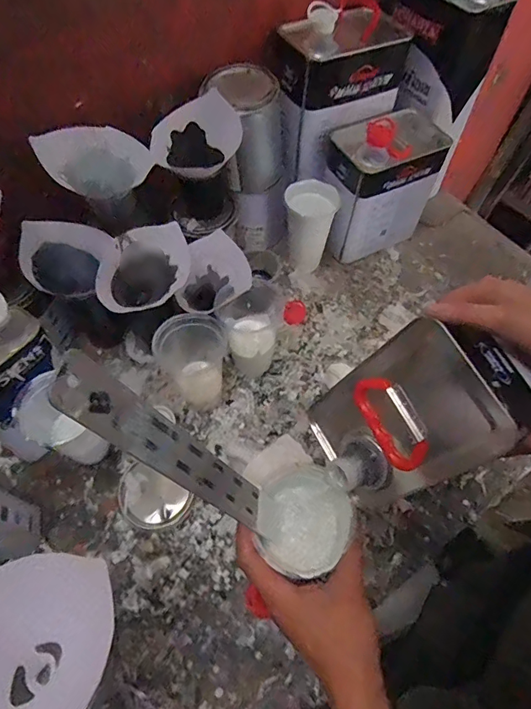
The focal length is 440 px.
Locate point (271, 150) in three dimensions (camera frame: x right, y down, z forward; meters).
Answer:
(0.008, -0.294, 0.635)

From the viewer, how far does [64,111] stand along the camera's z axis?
0.541m

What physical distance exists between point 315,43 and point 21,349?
0.538m

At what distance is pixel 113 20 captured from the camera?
51.2 cm

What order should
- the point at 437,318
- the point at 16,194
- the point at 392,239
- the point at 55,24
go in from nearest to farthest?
the point at 437,318 < the point at 55,24 < the point at 16,194 < the point at 392,239

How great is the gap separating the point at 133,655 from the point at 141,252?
46.1cm

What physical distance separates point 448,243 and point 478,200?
39.3 cm

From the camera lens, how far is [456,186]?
3.592ft

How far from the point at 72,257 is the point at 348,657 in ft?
1.764

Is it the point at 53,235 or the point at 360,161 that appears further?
the point at 360,161

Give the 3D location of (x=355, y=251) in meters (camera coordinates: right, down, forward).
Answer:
(0.159, -0.181, 0.773)

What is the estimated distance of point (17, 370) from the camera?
1.549 ft

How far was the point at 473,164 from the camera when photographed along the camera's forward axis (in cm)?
104.8

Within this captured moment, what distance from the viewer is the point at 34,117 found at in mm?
525

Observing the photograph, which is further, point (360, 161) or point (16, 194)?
point (360, 161)

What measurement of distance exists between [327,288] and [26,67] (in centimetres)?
49.8

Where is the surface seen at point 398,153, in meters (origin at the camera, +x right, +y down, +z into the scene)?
(0.195, -0.295, 0.646)

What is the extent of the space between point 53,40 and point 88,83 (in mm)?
56

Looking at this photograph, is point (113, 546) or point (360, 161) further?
point (360, 161)

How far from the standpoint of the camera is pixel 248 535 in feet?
1.137

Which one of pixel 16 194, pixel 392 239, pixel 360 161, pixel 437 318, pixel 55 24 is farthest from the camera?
pixel 392 239

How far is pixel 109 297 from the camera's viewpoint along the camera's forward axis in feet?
1.675

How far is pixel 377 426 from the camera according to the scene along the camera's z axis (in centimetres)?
35.6
